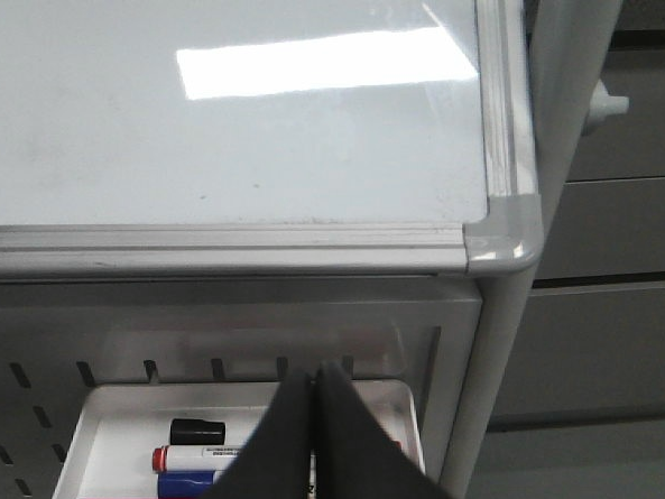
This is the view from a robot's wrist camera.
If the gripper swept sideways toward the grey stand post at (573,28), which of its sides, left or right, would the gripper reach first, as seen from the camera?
left
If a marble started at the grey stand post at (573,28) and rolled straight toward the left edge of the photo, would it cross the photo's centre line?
yes
